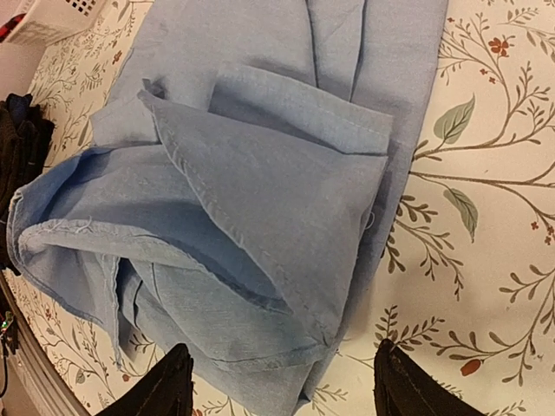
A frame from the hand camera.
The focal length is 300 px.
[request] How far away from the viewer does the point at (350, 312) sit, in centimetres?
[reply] 13.4 centimetres
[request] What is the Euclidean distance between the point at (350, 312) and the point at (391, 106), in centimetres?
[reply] 10.5 centimetres
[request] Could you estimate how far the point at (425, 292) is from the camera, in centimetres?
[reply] 12.4 centimetres
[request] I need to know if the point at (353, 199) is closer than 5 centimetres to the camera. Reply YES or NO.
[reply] NO
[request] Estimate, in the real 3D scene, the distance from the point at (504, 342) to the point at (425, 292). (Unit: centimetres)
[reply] 5.1 centimetres
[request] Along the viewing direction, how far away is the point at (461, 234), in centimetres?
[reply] 12.0 centimetres
